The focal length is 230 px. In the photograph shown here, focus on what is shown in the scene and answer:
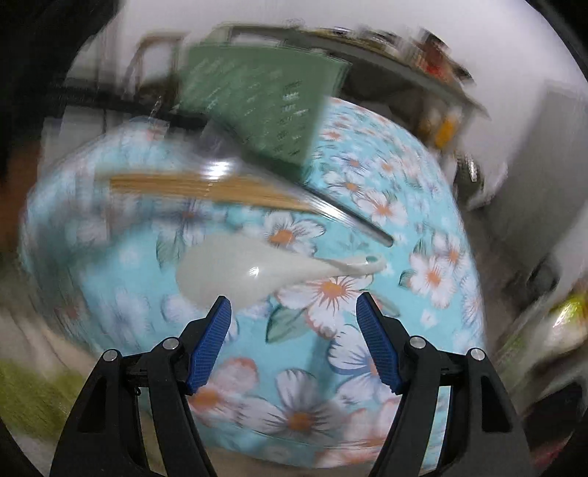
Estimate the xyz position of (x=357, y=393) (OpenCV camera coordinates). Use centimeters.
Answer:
(4.3, 9.9, 11.9)

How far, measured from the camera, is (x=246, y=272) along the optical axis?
154 millimetres

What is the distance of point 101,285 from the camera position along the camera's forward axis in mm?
117

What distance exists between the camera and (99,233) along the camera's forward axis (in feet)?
0.47

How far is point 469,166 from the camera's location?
130.0 centimetres

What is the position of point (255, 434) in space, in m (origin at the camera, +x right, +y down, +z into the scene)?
(-0.022, 0.120, 0.102)

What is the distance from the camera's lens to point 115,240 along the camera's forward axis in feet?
0.47

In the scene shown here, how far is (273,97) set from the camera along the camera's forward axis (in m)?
0.19

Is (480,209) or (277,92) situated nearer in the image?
(277,92)

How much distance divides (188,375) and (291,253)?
0.12 m

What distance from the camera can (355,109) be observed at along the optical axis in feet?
1.55

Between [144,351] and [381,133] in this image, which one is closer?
[144,351]

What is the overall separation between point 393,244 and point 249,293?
0.479 ft

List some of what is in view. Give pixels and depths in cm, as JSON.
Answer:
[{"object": "white ceramic soup spoon", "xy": [254, 273], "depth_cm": 15.5}]

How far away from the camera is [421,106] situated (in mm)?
1325

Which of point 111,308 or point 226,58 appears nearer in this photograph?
point 111,308

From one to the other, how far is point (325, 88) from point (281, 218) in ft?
0.42

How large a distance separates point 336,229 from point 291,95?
0.445 ft
